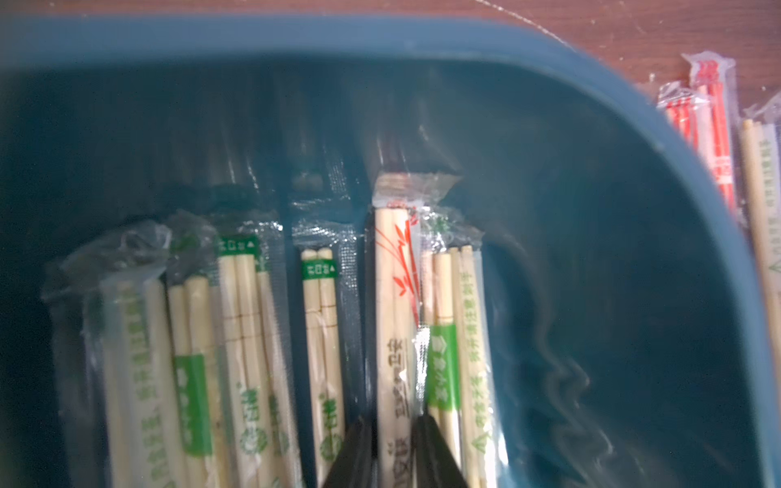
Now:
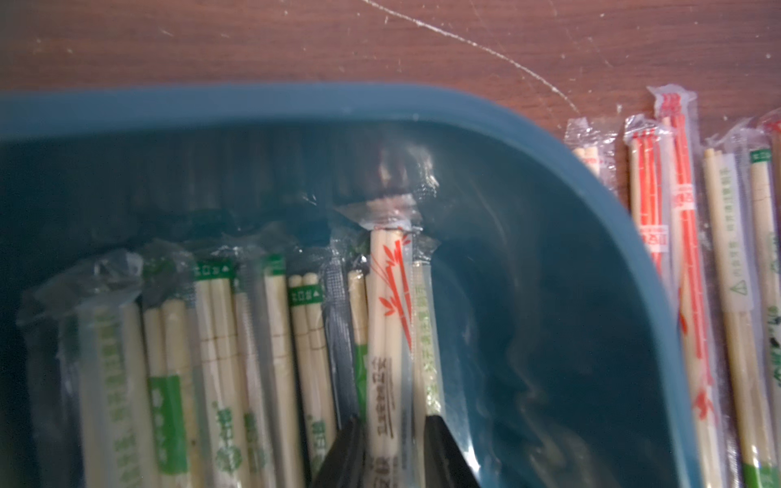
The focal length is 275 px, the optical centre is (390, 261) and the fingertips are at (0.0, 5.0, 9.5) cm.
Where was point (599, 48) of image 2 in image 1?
[631, 13]
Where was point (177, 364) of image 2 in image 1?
[201, 343]
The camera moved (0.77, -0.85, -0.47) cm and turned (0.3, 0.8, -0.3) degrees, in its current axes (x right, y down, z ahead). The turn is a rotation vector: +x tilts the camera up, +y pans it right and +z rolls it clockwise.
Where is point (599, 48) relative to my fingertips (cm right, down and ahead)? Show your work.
Match in image 1: (631, 13)
Lens distortion: small
Without the rotation = (631, 13) rotated by (-0.3, -0.8, 0.3) degrees = (624, 20)
Shift in y = 20 − 48 = -28 px
Pixels from centre = 20 − 261 = -241 px
Depth = (focal length × move down − pixels from centre × move ahead) ÷ shift = (275 × (-0.85) − (-241) × (-0.47)) ÷ (-28) = (-233.75 − 113.27) ÷ (-28) = -347.02 ÷ (-28) = 12.4 cm
Right of the camera ≈ 9.4 cm
Down from the camera ≈ -9.0 cm
From the fingertips = (right, down, depth) − fingertips = (9.4, -9.0, 12.4) − (0.0, 5.0, 9.5) = (9.4, -14.0, 2.9) cm
Between the fingers? no
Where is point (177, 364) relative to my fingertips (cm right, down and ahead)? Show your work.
Match in image 1: (201, 343)
Lens distortion: small, but non-square pixels can throw off triangulation
Depth ≈ 8.4 cm
Right of the camera ≈ -6.5 cm
Down from the camera ≈ 2.9 cm
From the fingertips = (right, down, depth) − fingertips = (-6.5, 2.9, 8.4) − (0.0, 5.0, 9.5) = (-6.5, -2.1, -1.1) cm
Between the fingers? no
